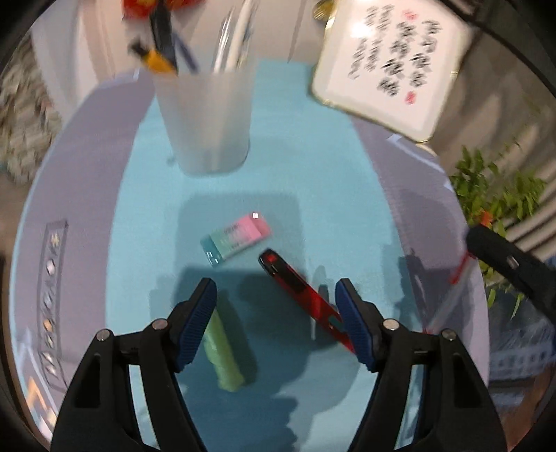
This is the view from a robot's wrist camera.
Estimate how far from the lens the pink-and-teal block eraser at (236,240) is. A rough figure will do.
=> Approximately 14 cm.
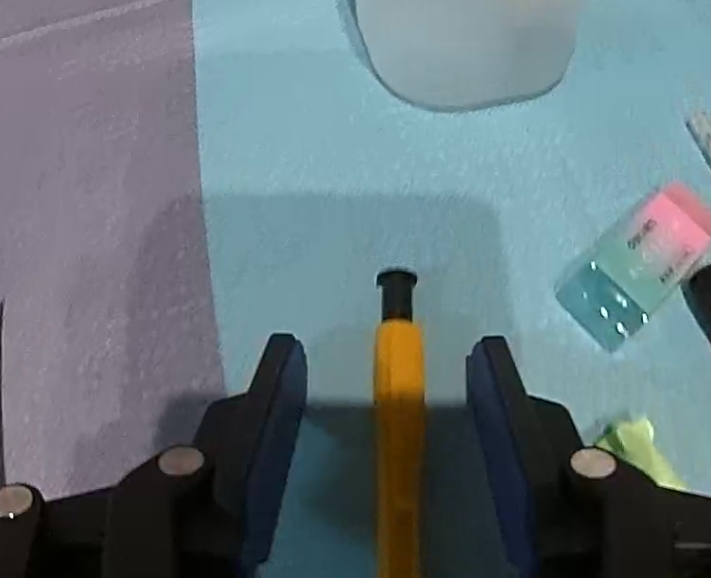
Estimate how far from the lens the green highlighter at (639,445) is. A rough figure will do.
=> Approximately 11 cm.
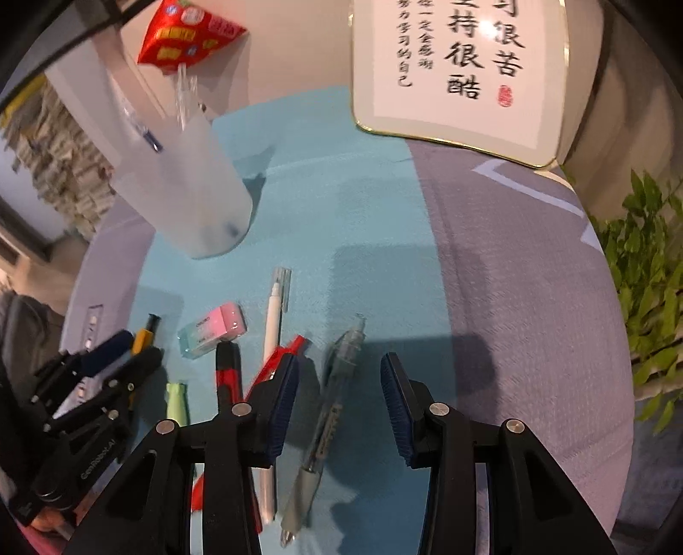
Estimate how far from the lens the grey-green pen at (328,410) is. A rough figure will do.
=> Approximately 12 cm.
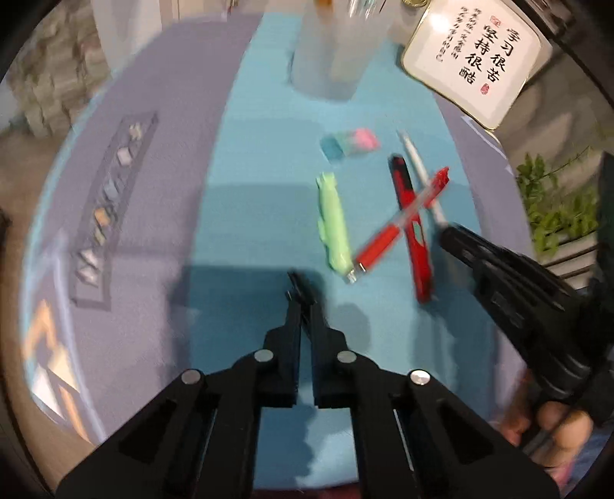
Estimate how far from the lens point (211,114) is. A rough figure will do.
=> Approximately 16 cm.
